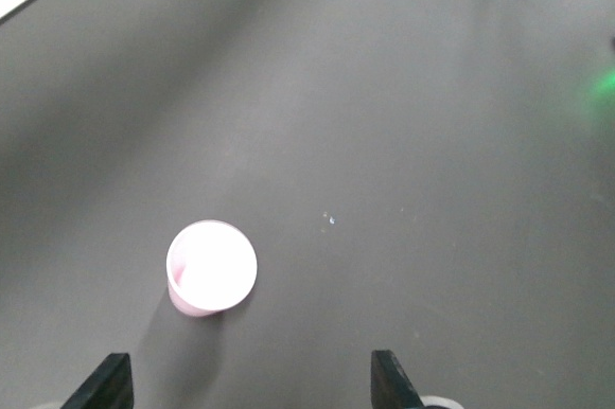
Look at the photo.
how far ahead along the gripper direction is the small pale pink plastic cup
Round it. around 25 cm
Relative to my fingertips, how far to the side is the small pale pink plastic cup? Round it. left by 7 cm
